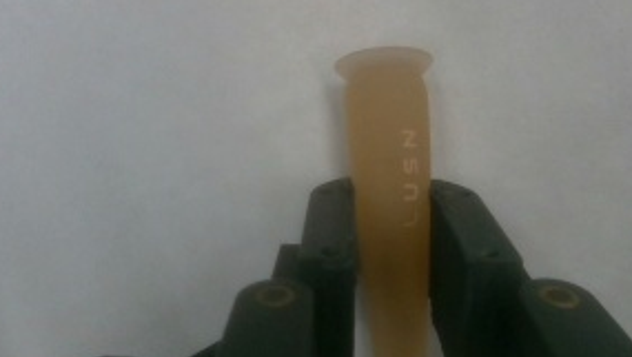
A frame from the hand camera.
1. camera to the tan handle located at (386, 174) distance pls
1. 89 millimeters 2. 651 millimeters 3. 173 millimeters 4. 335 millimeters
1. 89 millimeters
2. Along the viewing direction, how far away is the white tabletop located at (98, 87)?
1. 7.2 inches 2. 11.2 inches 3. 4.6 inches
3. 4.6 inches
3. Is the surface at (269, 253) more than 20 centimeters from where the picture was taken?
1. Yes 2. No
2. No
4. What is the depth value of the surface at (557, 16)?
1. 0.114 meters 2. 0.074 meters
1. 0.114 meters
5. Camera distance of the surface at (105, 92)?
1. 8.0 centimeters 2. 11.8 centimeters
2. 11.8 centimeters
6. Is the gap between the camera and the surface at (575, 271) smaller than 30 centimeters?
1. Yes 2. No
1. Yes
